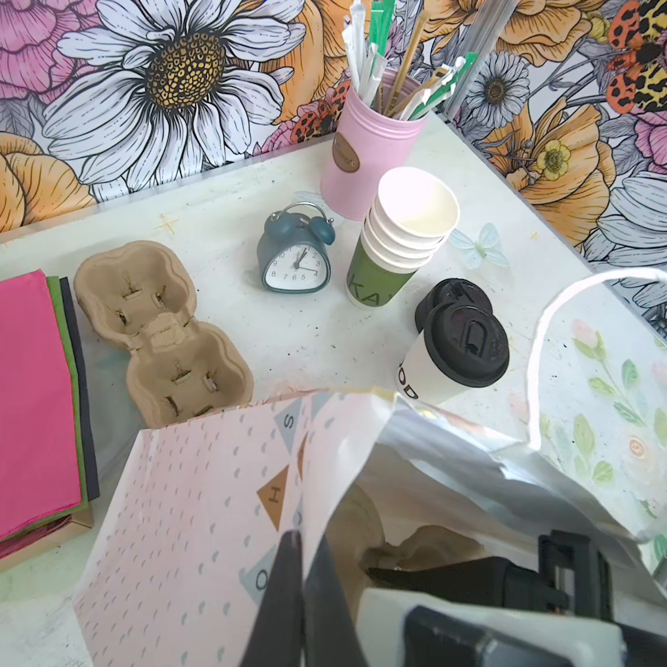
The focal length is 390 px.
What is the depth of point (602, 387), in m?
0.549
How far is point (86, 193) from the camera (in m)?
0.508
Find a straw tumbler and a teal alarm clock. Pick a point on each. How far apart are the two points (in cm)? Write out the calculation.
Straw tumbler: at (373, 140), depth ≈ 48.1 cm
Teal alarm clock: at (293, 257), depth ≈ 44.7 cm
Difference in the image plane ≈ 17.3 cm
Depth difference = 48.1 - 44.7 = 3.4 cm
Straight-line distance = √(difference in the image plane² + depth difference²) = √(17.3² + 3.4²) = 17.6 cm
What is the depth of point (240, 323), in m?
0.471
